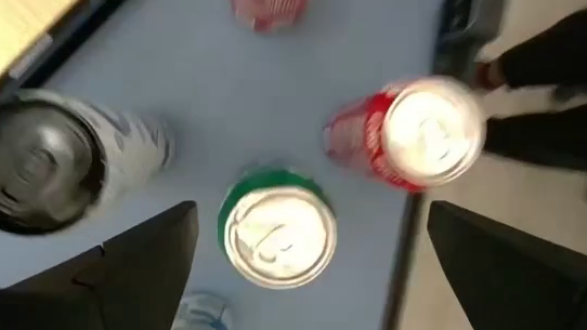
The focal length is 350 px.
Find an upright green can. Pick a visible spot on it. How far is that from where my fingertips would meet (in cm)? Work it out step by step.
Where the fingertips would meet: pixel (314, 217), depth ≈ 11.0 cm
Upright green can: pixel (278, 233), depth ≈ 17.2 cm
Forward = object depth - fingertip depth = 17.2 - 11.0 = 6.2 cm
Right of the fingertips ≈ -1.1 cm
Down from the fingertips ≈ 1.9 cm
Total distance = sqrt(forward^2 + right^2 + down^2) = sqrt(6.2^2 + (-1.1)^2 + 1.9^2) = 6.6 cm
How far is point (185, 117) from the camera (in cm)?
28.6
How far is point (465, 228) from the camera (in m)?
0.088
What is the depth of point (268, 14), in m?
0.241
